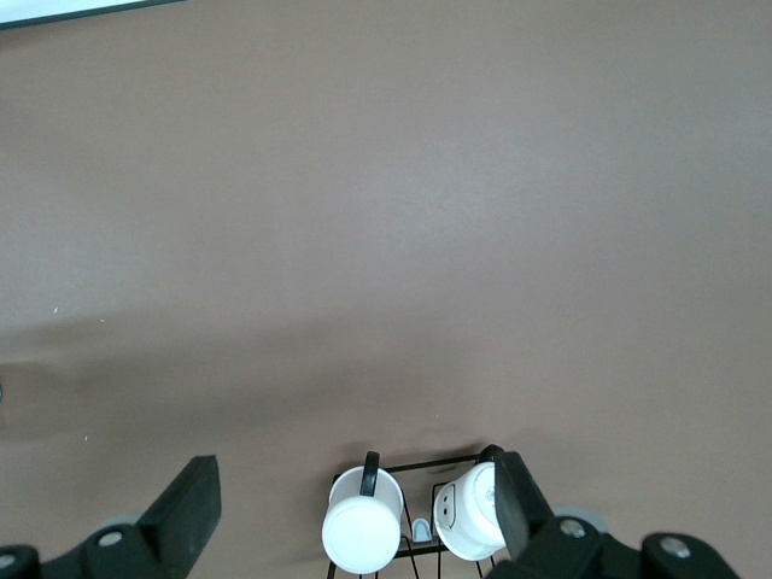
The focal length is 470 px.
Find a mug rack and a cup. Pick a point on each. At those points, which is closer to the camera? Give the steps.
Mug rack: at (408, 554), depth ≈ 62.6 cm
Cup: at (360, 530), depth ≈ 50.3 cm
Comparison: 50.3 < 62.6
Answer: cup
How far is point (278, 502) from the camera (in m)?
0.66
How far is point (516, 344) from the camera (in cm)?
64.0
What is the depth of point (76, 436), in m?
0.65
